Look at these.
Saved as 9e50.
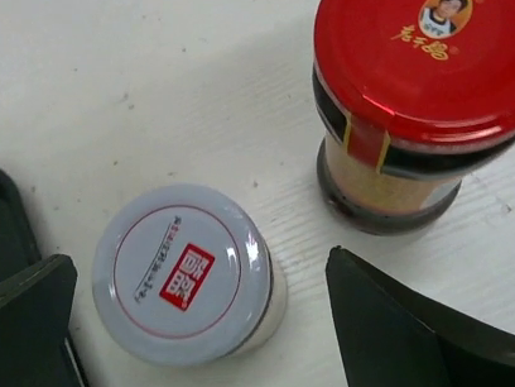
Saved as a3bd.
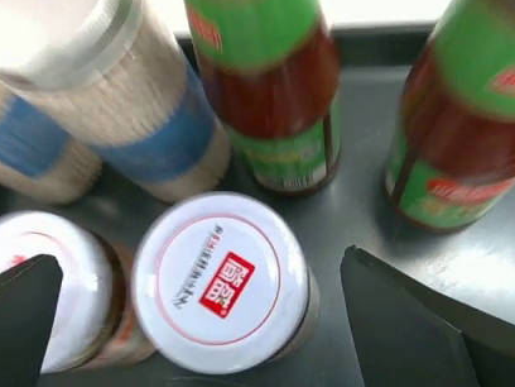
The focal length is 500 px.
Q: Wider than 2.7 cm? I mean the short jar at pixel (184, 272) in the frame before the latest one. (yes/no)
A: Yes.
